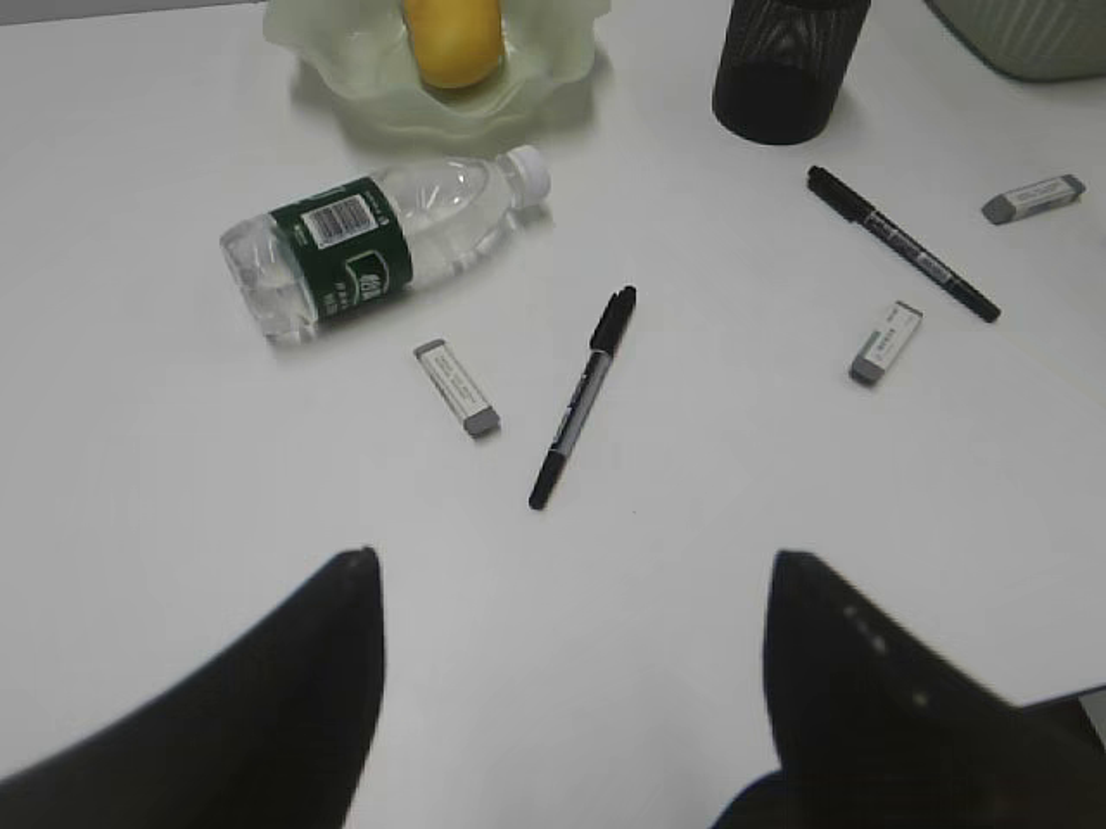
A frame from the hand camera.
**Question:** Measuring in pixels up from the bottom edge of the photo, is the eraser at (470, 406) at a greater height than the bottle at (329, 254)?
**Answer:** No.

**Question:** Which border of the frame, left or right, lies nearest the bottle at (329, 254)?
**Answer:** Left.

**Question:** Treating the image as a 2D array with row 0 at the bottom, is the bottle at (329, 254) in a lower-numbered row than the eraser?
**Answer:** No.

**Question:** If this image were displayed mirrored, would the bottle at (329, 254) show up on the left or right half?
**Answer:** Right.

